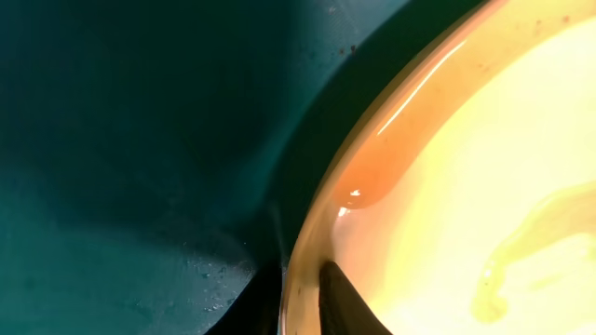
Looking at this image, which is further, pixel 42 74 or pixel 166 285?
pixel 166 285

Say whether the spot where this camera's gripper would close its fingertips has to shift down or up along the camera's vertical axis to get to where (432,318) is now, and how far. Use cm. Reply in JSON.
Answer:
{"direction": "down", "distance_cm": 2.4}

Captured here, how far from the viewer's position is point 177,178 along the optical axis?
77 millimetres

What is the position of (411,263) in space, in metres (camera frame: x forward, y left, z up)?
(0.100, -0.037, -0.032)

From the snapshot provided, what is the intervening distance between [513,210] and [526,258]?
25 mm

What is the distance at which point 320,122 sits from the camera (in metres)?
0.076

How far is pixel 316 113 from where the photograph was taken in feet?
0.244

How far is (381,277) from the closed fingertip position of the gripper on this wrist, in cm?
2.8

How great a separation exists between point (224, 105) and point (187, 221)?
35 mm

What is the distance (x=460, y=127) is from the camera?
81mm

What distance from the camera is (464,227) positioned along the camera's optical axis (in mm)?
97

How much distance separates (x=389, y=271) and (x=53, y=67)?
104mm

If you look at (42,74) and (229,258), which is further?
(229,258)

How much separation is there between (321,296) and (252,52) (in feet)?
0.206

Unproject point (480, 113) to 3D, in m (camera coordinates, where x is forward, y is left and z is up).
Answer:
(0.080, -0.048, 0.015)

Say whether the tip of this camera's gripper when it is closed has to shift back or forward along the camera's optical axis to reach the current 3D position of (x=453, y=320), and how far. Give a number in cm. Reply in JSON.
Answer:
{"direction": "forward", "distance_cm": 2.1}

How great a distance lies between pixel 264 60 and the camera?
67 millimetres

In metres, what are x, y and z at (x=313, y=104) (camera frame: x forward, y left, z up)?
(0.073, -0.003, 0.015)

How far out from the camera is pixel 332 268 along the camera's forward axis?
0.284ft

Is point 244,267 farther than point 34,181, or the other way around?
point 244,267

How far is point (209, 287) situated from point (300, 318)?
0.030 metres

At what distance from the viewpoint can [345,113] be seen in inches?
2.98

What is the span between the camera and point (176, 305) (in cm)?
9.5

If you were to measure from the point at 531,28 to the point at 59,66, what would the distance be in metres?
0.107

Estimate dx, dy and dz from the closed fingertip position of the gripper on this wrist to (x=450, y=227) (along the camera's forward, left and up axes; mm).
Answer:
(1, -49, 15)
